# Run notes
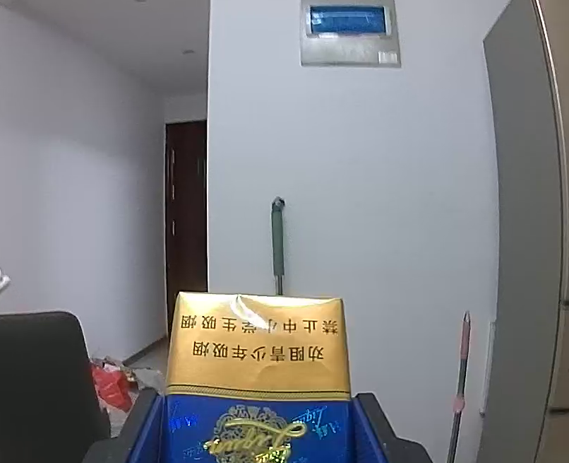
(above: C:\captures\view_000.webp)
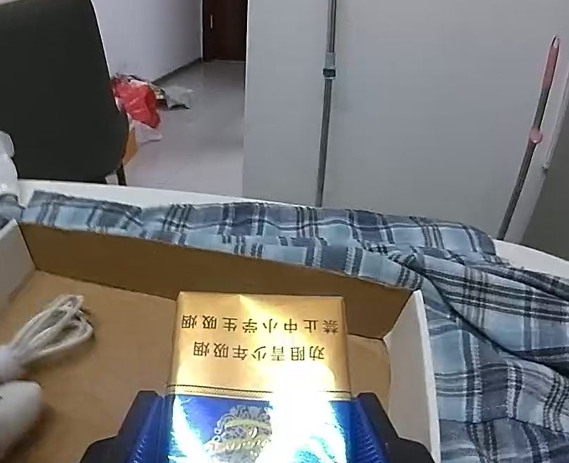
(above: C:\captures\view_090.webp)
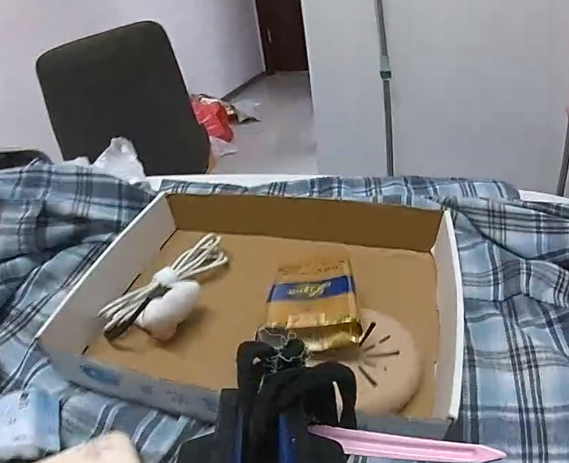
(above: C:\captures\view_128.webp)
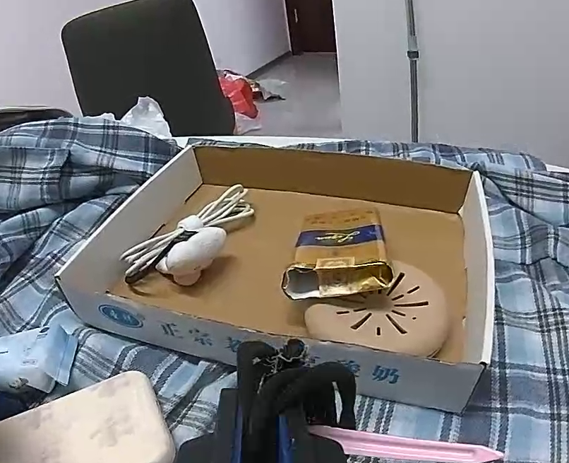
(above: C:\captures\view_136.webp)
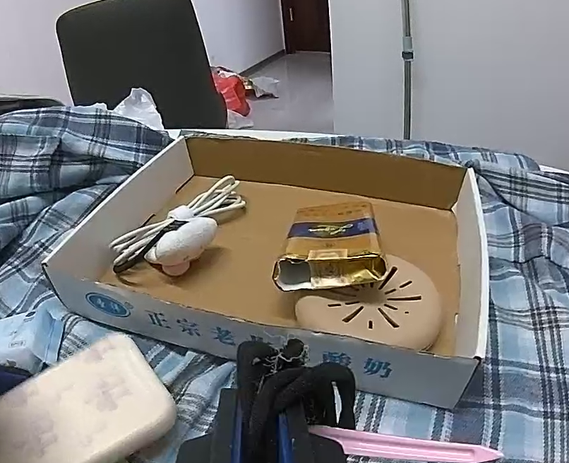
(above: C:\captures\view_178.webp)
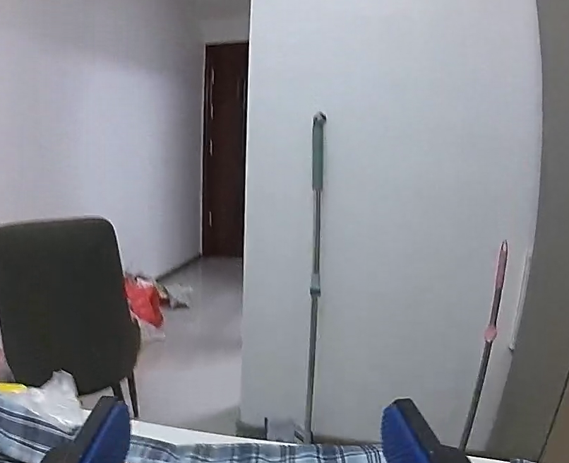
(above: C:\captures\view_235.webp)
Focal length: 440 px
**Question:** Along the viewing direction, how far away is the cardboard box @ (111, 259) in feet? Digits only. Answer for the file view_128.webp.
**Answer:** 1.0

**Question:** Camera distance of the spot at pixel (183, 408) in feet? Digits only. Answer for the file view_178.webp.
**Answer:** 0.6

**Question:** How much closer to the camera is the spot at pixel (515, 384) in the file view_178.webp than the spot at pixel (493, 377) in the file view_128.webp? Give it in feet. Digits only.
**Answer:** 0.1

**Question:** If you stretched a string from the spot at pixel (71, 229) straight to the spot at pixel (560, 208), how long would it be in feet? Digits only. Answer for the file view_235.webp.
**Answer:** 4.2

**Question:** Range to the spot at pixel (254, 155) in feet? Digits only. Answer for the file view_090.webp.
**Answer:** 4.5

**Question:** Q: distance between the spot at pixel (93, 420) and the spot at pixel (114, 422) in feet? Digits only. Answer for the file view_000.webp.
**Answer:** 4.4

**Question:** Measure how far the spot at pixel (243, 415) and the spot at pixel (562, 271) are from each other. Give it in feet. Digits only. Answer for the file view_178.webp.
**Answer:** 0.9

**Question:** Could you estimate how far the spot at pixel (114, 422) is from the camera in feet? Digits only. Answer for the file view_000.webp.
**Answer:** 7.2

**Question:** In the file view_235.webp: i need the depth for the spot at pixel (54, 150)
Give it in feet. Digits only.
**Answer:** 7.0

